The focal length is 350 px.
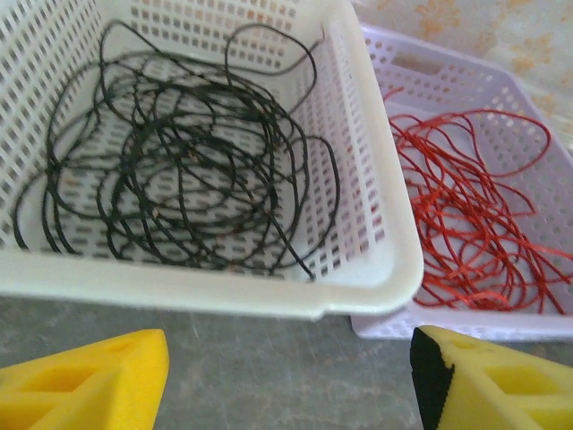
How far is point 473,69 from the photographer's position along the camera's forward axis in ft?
1.431

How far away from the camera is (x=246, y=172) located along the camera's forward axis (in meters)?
0.313

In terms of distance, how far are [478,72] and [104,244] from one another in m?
0.465

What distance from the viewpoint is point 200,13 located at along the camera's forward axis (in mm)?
362

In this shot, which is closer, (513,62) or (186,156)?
(186,156)

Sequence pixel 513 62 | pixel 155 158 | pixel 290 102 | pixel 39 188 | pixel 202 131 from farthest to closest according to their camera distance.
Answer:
pixel 513 62 → pixel 290 102 → pixel 202 131 → pixel 155 158 → pixel 39 188

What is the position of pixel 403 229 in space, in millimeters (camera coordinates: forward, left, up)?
(200, -69, -8)

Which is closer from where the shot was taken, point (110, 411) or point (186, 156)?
point (110, 411)

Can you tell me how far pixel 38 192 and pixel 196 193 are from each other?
10.8 cm

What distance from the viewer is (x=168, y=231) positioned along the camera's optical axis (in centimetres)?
24.7

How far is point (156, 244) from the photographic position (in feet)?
0.829

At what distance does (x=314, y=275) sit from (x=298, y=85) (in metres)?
0.226

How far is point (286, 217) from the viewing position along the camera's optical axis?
297 mm

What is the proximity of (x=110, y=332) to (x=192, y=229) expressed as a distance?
0.084 metres

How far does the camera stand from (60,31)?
0.886ft

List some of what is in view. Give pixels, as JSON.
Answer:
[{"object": "black cables", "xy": [180, 161]}]

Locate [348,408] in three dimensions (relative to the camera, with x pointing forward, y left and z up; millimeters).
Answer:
(239, -45, -132)

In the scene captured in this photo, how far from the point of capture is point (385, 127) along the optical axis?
9.75 inches
